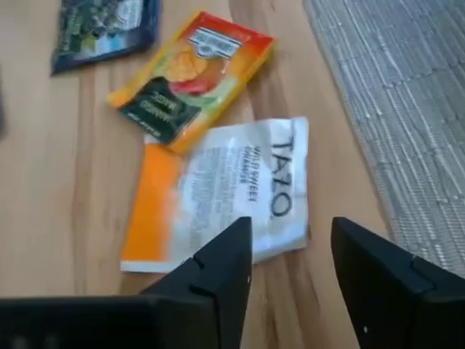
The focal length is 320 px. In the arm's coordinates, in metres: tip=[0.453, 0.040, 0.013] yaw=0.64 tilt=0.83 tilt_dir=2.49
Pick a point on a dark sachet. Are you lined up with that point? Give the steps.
Dark sachet: pixel (108, 27)
Going straight down, the gripper lands at: (306, 238)
Gap right in the image ≈ -0.115 m
Gap up in the image ≈ 0.133 m
Image right, in the arm's axes = (cos(yaw), sin(yaw)) = (cos(0.64), sin(0.64)) = (0.802, 0.597)
Image up, in the arm's axes = (-sin(yaw), cos(yaw)) = (-0.597, 0.802)
Move = gap right * image right + gap up * image up = -0.115 * (0.802, 0.597) + 0.133 * (-0.597, 0.802) = (-0.172, 0.038) m
Goal = tip + move = (0.453, 0.040) + (-0.172, 0.038) = (0.281, 0.078) m
Length of the move = sqrt((-0.172)^2 + 0.038^2) = 0.176 m
Lined up (within 0.02 m)? 0.176 >= 0.02, so no
